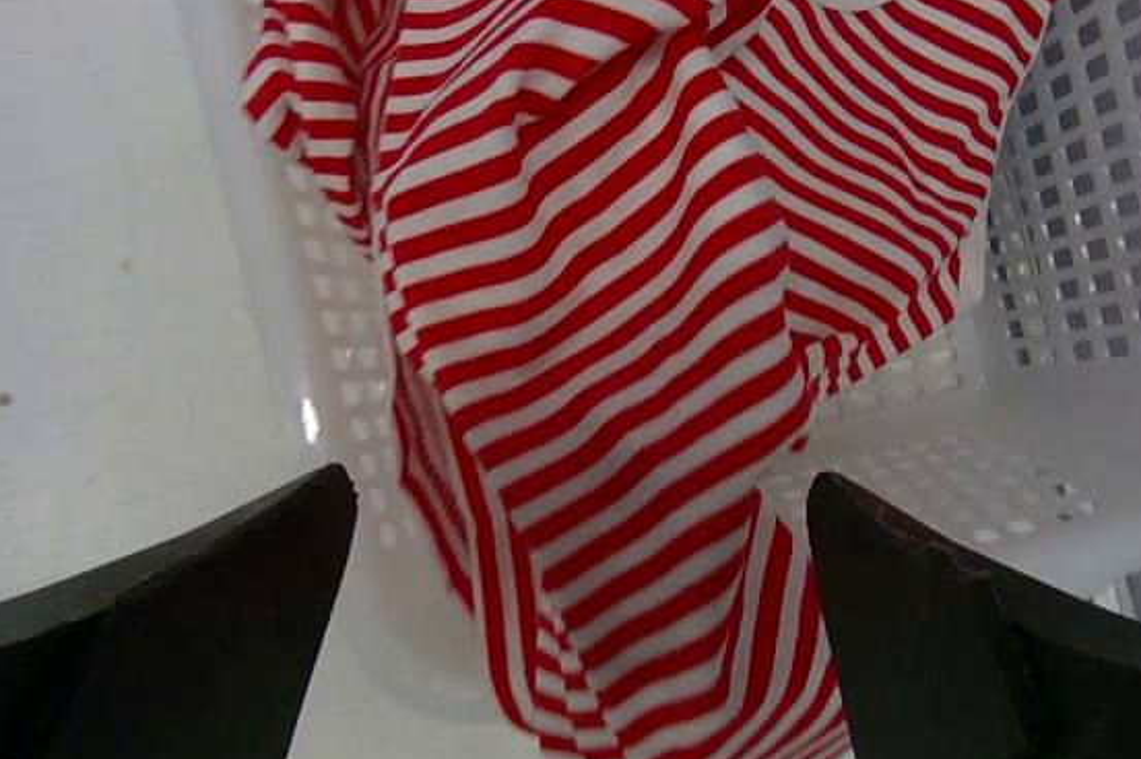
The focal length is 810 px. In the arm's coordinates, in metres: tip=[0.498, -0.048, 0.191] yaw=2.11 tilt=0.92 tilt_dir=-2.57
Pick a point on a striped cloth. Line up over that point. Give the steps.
Striped cloth: at (659, 157)
Going straight down, the gripper lands at: (587, 480)
Gap right in the picture ~ 0.015 m
Gap up in the picture ~ 0.070 m
Picture right, in the arm's axes = (cos(yaw), sin(yaw)) = (cos(2.11), sin(2.11)) = (-0.513, 0.858)
Picture up, in the arm's axes = (-sin(yaw), cos(yaw)) = (-0.858, -0.513)
Move = gap right * picture right + gap up * picture up = 0.015 * (-0.513, 0.858) + 0.070 * (-0.858, -0.513) = (-0.068, -0.023) m
Goal = tip + move = (0.498, -0.048) + (-0.068, -0.023) = (0.430, -0.071) m
Length of the move = sqrt((-0.068)**2 + (-0.023)**2) = 0.072 m
Lined up to begin with (within 0.02 m)? 0.072 >= 0.02, so no
